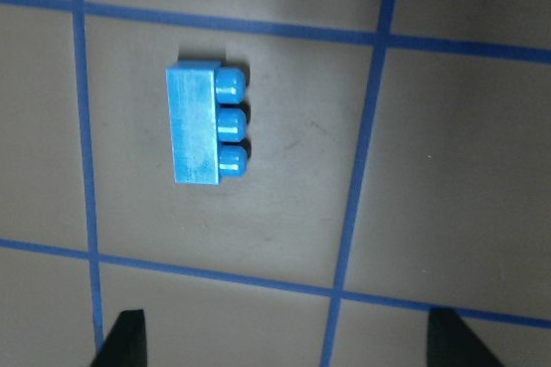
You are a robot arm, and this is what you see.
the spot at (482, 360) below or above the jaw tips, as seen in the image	below
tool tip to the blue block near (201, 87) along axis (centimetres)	19.4
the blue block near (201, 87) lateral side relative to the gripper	left
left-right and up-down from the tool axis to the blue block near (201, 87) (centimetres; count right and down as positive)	[-5.3, -8.2]
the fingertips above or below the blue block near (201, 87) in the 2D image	below
